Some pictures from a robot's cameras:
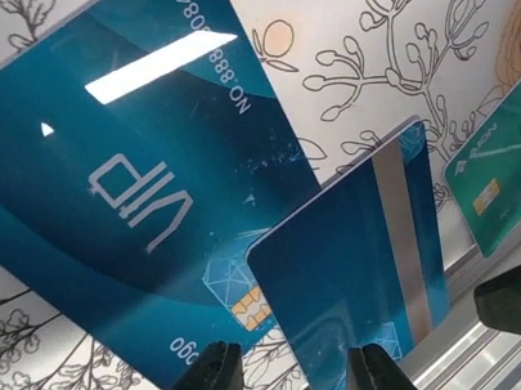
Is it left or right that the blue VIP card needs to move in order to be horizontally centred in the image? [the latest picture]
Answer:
right
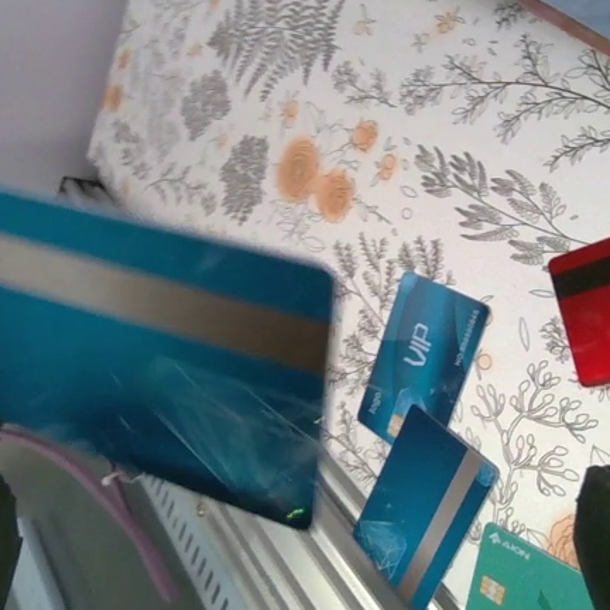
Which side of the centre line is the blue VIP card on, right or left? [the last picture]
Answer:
right
